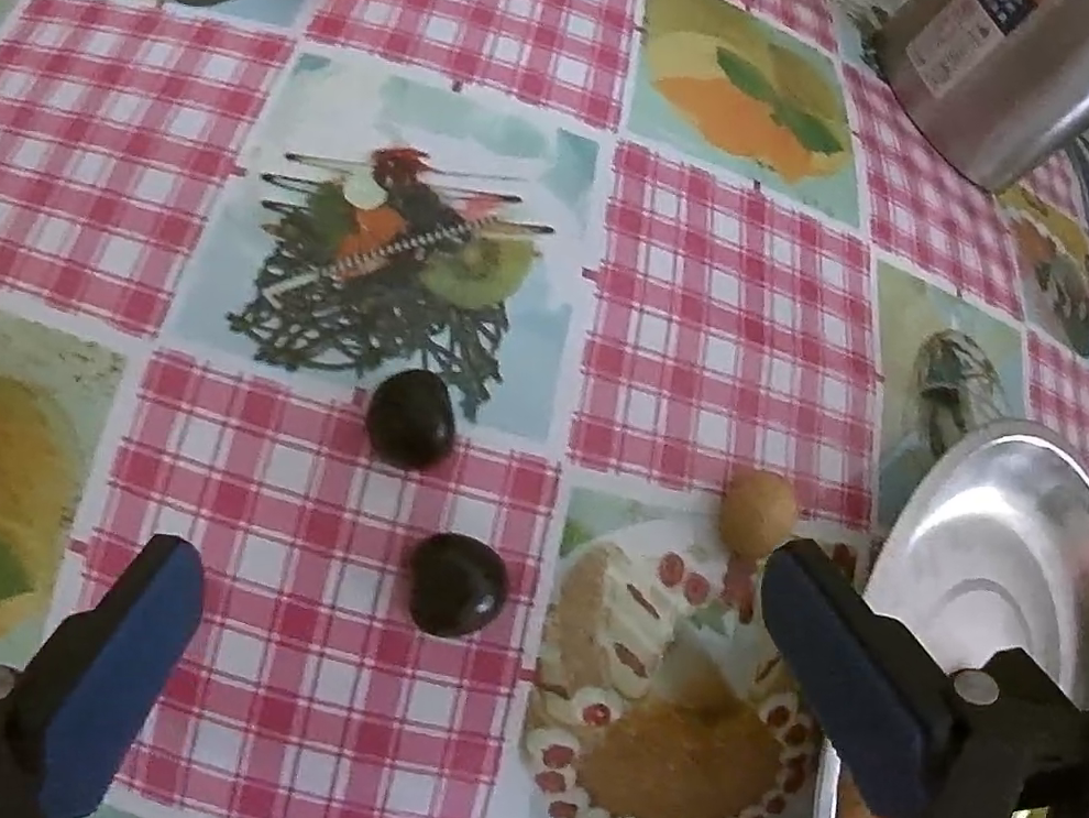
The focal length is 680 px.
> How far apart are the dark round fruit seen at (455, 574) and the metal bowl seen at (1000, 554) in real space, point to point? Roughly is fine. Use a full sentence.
Measured in 3D, the distance from the dark round fruit seen at (455, 574) to the metal bowl seen at (1000, 554) is 24 cm.
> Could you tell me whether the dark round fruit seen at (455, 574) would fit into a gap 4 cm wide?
yes
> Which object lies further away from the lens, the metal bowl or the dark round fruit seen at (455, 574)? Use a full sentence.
Between the metal bowl and the dark round fruit seen at (455, 574), the object deeper in the scene is the metal bowl.
